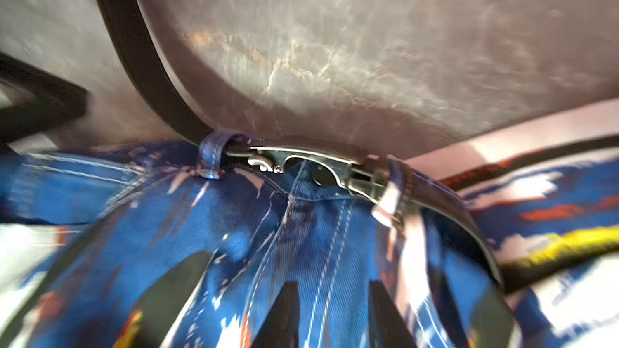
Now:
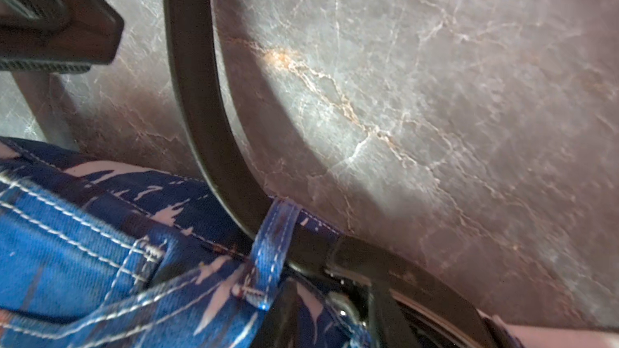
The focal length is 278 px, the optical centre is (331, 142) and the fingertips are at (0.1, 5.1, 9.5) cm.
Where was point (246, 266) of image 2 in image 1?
[198, 160]
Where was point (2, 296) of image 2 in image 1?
[58, 214]
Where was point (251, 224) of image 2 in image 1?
[197, 139]
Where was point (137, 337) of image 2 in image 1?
[135, 198]
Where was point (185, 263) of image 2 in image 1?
[159, 167]
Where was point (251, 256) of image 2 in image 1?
[199, 154]
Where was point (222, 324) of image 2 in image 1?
[186, 188]
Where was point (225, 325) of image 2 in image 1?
[188, 188]
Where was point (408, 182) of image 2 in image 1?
[310, 89]
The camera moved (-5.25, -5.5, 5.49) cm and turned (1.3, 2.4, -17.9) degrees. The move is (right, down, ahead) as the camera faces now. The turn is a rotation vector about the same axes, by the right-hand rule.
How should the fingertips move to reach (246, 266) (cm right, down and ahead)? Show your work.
In image 1: (198, 160)
Lens distortion: small
With the camera's turn undone = (198, 160) rotated by (-1.3, -2.4, 17.9) degrees = (184, 122)
Disparity in y = 122 − 266 = -144 px
Pixels from centre = 122 − 142 = -20 px
Depth = (focal length × move down − pixels from centre × move ahead) / disparity = (278 × (-5.5) − (-20) × 5.49) / (-144) = (-1529 − (-109.8)) / (-144) = -1419.2 / (-144) = 9.9 cm
Right of the camera ≈ -3.0 cm
Down from the camera ≈ 4.1 cm
From the fingertips = (right, down, depth) − fingertips = (-3.0, 4.1, 9.9) − (0.1, 5.1, 9.5) = (-3.1, -1.0, 0.4) cm
Would the fingertips close on that exact spot? maybe
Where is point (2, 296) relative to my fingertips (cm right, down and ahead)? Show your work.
In image 1: (58, 214)
Lens distortion: small
With the camera's turn undone = (58, 214) rotated by (-1.3, -2.4, 17.9) degrees = (23, 130)
Disparity in y = 130 − 296 = -166 px
Pixels from centre = 130 − 142 = -12 px
Depth = (focal length × move down − pixels from centre × move ahead) / disparity = (278 × (-5.5) − (-12) × 5.49) / (-166) = (-1529 − (-65.88)) / (-166) = -1463.12 / (-166) = 8.8 cm
Right of the camera ≈ -10.4 cm
Down from the camera ≈ 4.5 cm
From the fingertips = (right, down, depth) − fingertips = (-10.4, 4.5, 8.8) − (0.1, 5.1, 9.5) = (-10.5, -0.6, -0.7) cm
Would the fingertips close on that exact spot? no
